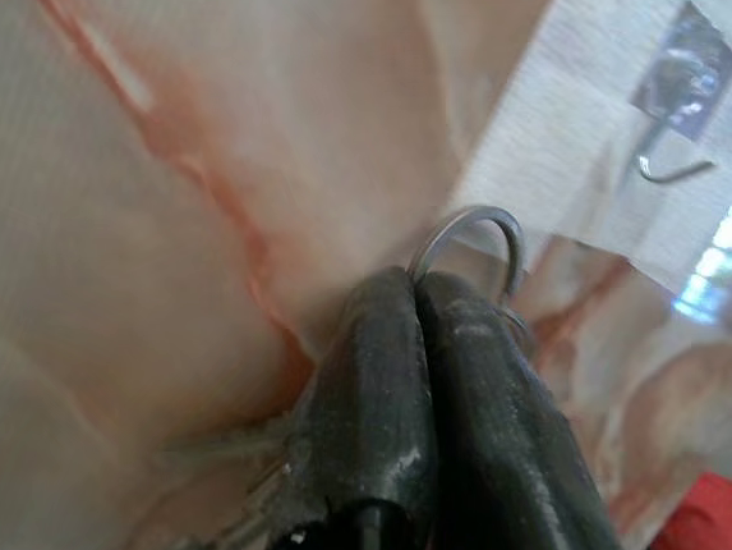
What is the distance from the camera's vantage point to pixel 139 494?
10.1 cm

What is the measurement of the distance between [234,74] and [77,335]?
0.161 feet

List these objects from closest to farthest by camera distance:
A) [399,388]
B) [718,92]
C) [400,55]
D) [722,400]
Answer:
[399,388], [400,55], [718,92], [722,400]

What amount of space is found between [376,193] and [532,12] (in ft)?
0.153

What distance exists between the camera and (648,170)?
0.137 metres

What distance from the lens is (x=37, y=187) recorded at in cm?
7.1

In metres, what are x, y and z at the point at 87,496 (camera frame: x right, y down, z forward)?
(-0.052, 0.042, 0.096)

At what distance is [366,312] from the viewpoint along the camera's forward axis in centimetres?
8.2

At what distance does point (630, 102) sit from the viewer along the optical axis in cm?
12.2

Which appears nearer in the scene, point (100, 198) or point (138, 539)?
point (100, 198)

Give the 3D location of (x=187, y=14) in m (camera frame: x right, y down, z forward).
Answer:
(-0.025, -0.037, 0.070)

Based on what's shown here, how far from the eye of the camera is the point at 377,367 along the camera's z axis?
6.3 centimetres

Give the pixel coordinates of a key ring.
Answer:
(472, 232)

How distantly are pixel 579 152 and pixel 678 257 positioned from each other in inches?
2.92

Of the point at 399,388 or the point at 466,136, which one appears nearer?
the point at 399,388

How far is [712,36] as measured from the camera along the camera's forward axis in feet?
0.410

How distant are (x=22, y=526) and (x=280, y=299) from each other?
6.1 cm

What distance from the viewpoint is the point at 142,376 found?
9.0 centimetres
